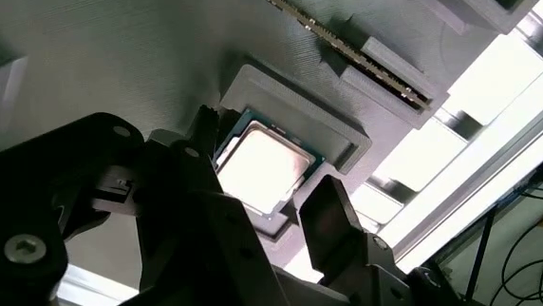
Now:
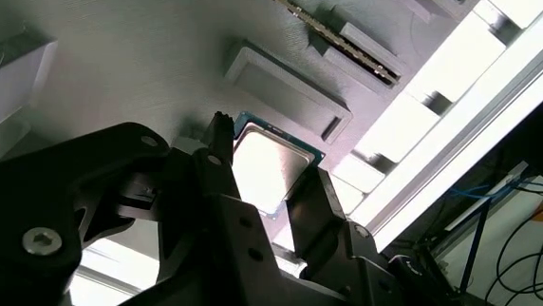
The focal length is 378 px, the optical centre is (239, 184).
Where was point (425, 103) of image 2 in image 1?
[450, 124]
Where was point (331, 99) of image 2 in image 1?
[347, 123]
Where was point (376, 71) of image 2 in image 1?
[403, 95]
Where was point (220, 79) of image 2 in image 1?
[217, 98]
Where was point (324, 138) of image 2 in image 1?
[337, 167]
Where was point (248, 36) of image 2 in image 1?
[250, 51]
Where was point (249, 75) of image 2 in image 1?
[251, 93]
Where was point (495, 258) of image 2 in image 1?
[500, 264]
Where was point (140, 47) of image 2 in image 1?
[124, 63]
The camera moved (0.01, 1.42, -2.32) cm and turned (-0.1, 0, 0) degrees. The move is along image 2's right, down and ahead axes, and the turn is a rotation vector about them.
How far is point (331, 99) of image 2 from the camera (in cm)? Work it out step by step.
Match in image 1: (347, 123)
Lens distortion: small
With the camera's turn undone = (347, 123) rotated by (0.1, 0, 0) degrees = (347, 122)
Parallax in y = 122 - 99 = 23 px
Pixels from centre = 122 - 184 = -62 px
Depth = (focal length * move down - pixels from centre * move ahead) / parallax = (378 * 1.42 - (-62) * (-2.32)) / 23 = (536.76 - 143.84) / 23 = 392.92 / 23 = 17.1 cm
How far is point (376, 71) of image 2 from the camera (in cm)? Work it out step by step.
Match in image 1: (403, 95)
Lens distortion: small
With the camera's turn undone = (403, 95) rotated by (0.1, 0, 0) degrees = (403, 94)
Parallax in x = 403 - 376 = 27 px
Pixels from centre = 403 - 239 = 164 px
Depth = (focal length * move right - pixels from centre * move ahead) / parallax = (378 * 0.01 - 164 * (-2.32)) / 27 = (3.78 - (-380.48)) / 27 = 384.26 / 27 = 14.2 cm
